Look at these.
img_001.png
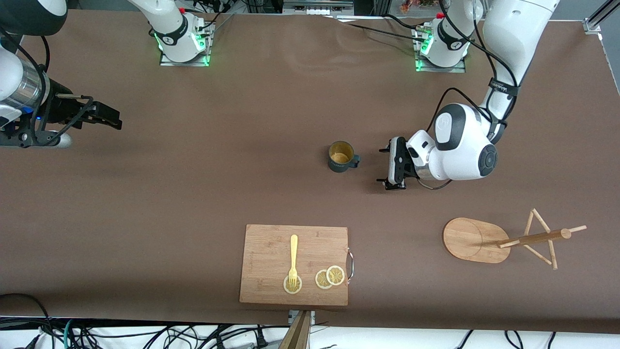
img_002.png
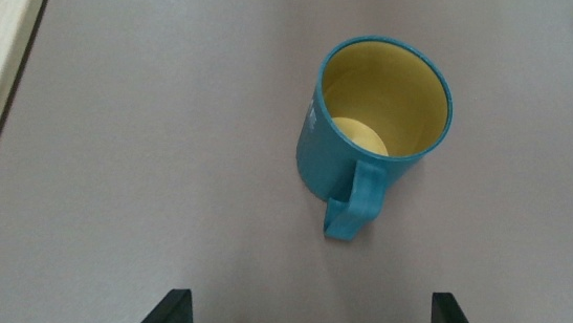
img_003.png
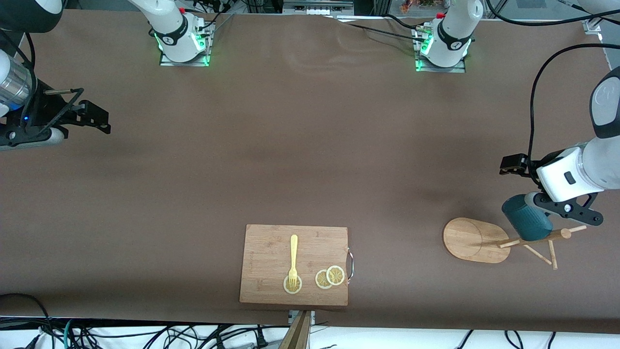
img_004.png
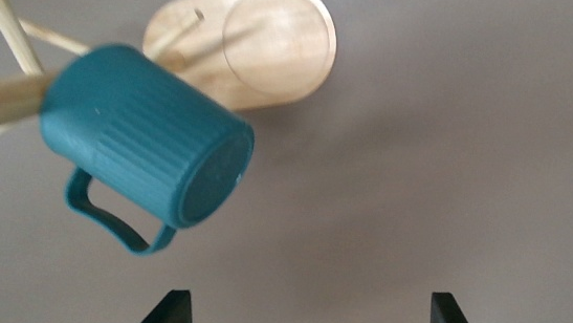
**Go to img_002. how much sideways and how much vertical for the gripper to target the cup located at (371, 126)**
3.5 cm right and 6.4 cm up, roughly.

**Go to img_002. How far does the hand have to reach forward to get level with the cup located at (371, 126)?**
About 15.8 cm along the axis.

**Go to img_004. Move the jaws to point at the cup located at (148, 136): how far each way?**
Correction is 9.5 cm left and 6.2 cm up.

